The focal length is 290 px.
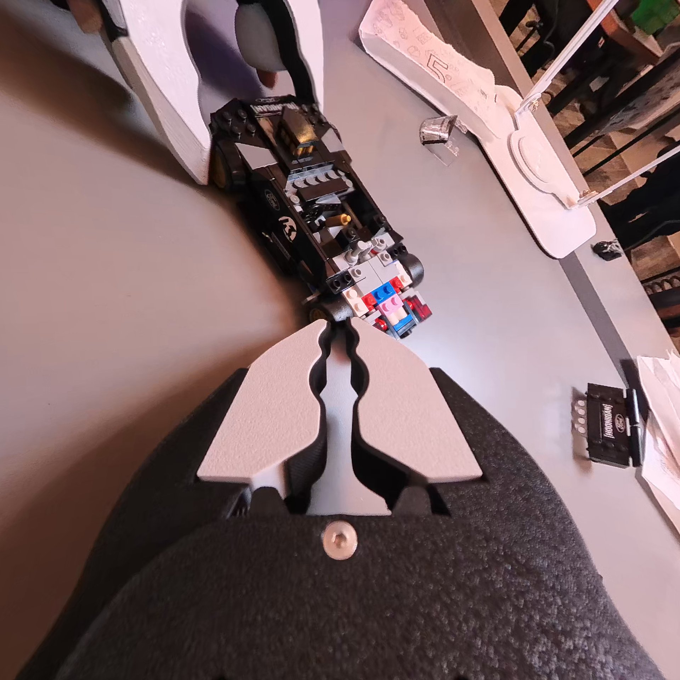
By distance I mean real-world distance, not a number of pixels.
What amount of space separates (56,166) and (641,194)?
99.65 inches

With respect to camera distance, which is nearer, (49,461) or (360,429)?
(360,429)

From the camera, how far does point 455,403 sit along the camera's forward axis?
0.082 metres

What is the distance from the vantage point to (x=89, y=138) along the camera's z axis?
0.448ft

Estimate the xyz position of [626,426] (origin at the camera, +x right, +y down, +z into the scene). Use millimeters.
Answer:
(226, 68, 225)

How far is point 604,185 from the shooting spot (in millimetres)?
2639

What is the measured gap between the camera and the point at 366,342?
0.109m

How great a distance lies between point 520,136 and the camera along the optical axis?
1.115 feet

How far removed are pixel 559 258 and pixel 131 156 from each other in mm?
387

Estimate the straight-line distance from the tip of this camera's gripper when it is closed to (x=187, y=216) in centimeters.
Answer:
9.6

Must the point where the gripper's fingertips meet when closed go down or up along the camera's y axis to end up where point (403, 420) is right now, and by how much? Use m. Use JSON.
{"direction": "down", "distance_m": 0.030}

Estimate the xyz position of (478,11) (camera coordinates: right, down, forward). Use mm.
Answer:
(204, -485, 421)

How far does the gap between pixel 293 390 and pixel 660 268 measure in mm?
3926

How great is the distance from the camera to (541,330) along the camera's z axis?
0.854 ft

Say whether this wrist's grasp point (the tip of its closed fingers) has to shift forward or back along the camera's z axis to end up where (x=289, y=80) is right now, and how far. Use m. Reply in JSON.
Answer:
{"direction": "forward", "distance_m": 0.063}

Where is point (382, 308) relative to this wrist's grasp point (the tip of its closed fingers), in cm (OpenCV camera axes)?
(2.4, -0.9, 1.4)

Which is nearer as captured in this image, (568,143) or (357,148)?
(357,148)

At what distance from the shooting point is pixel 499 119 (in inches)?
13.22

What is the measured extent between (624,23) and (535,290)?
1.671 m

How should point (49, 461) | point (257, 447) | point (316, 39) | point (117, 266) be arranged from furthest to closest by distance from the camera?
point (316, 39)
point (117, 266)
point (49, 461)
point (257, 447)

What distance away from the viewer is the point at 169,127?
0.128m

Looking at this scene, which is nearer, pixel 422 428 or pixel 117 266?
pixel 422 428

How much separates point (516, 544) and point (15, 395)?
15.7 cm

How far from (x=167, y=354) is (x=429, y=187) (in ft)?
0.784

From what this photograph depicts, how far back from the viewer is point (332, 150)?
0.165 meters

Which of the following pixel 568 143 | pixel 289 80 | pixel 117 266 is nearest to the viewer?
pixel 117 266

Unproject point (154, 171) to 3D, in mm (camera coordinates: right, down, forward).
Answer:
(-95, -86, 146)
